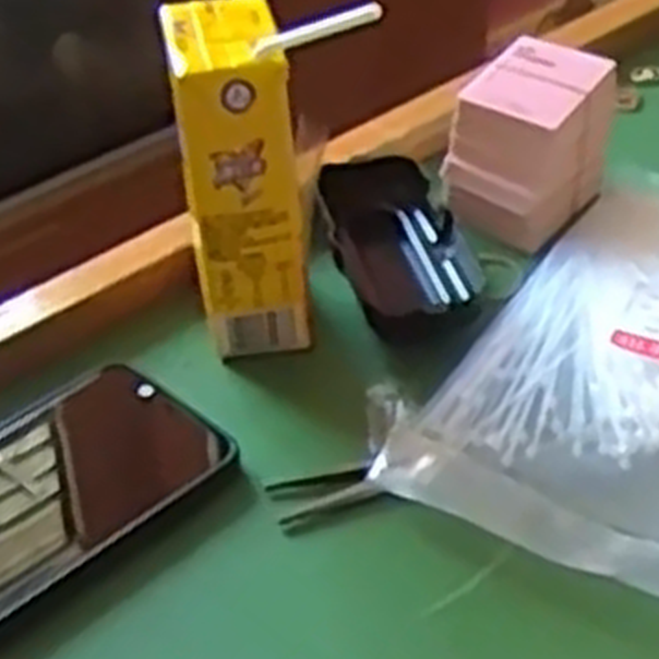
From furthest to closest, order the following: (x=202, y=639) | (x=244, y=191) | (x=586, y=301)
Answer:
1. (x=586, y=301)
2. (x=244, y=191)
3. (x=202, y=639)

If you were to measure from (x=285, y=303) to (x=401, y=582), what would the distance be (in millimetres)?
126

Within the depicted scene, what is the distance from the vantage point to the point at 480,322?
53.5 cm

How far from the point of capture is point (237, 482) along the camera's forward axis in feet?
1.592

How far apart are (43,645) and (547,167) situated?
283mm

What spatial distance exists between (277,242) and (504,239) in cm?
12.9

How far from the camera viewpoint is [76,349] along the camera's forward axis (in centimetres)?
54.5

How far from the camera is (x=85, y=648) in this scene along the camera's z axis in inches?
17.30

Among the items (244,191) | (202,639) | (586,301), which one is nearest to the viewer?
(202,639)

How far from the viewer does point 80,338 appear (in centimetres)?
54.9

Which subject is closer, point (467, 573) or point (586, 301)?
point (467, 573)

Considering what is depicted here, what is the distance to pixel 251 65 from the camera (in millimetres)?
461

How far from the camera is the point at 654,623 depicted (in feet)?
1.400

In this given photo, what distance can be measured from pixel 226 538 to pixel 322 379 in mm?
94

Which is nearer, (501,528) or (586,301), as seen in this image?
(501,528)

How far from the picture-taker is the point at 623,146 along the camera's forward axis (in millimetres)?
662

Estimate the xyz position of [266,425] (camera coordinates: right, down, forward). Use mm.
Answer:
(-24, 37, 514)

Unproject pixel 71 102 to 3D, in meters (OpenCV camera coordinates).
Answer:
(-0.287, -0.253, 1.503)

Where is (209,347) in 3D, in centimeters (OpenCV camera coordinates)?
(-4.9, 0.7, 54.6)

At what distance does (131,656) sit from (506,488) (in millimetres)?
140

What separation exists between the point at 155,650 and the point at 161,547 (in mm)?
40

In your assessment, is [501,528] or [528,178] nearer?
[501,528]

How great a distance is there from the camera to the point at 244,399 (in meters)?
0.527
